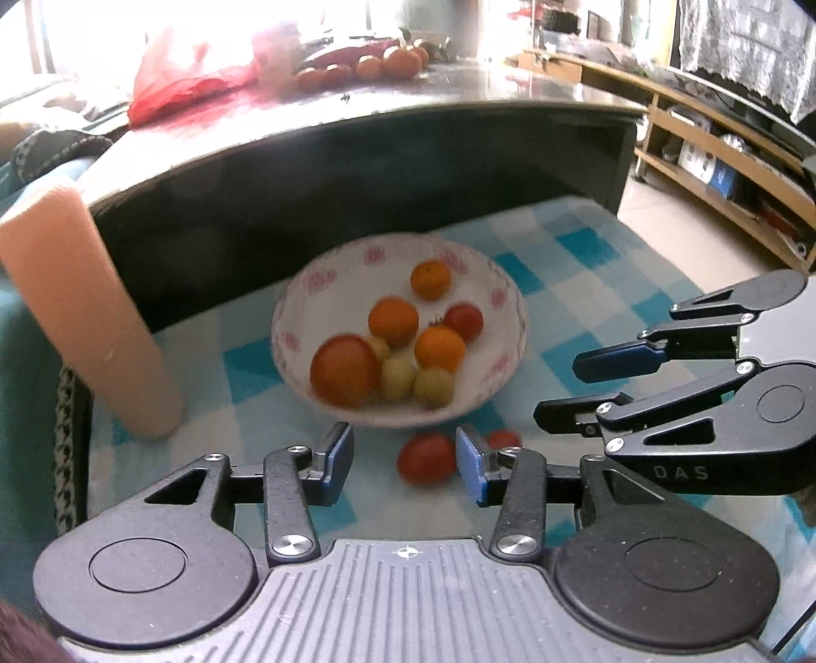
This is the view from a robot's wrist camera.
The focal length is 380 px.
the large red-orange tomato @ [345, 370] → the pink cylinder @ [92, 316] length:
5.9 inches
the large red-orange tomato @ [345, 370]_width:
1.6 inches
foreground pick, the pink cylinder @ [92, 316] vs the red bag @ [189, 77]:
the pink cylinder
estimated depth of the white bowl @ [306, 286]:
11.6 inches
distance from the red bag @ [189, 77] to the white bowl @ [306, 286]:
20.4 inches
